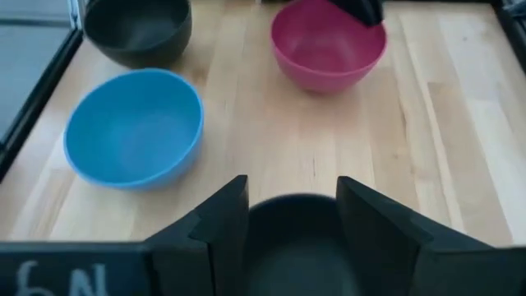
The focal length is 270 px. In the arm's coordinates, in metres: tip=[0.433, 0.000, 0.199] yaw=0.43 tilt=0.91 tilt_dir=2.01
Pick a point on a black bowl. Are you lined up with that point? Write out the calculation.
Black bowl: at (292, 238)
Going straight down, the gripper lands at: (275, 262)
Offset right in the picture ≈ 0.017 m
Offset up in the picture ≈ 0.021 m
Picture right, in the arm's axes = (cos(yaw), sin(yaw)) = (cos(0.43), sin(0.43)) = (0.909, 0.417)
Picture up, in the arm's axes = (-sin(yaw), cos(yaw)) = (-0.417, 0.909)
Move = offset right × picture right + offset up × picture up = 0.017 × (0.909, 0.417) + 0.021 × (-0.417, 0.909) = (0.007, 0.026) m
Target = tip + move = (0.433, 0.000) + (0.007, 0.026) = (0.440, 0.026) m
Length of the move = √(0.007² + 0.026²) = 0.027 m
Lined up (within 0.02 m)? 0.027 ≥ 0.02, so no
